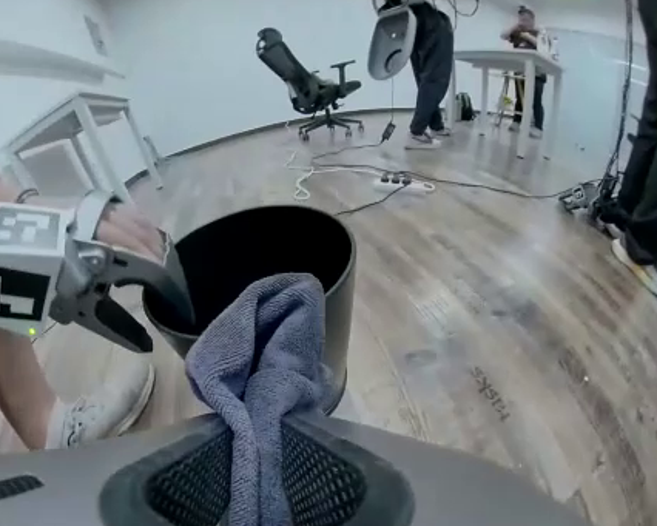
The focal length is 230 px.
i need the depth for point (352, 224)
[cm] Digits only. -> 77.9
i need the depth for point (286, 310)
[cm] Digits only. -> 10.7
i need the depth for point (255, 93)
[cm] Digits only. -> 288.0
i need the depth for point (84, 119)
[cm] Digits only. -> 66.1
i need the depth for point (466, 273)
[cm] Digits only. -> 57.6
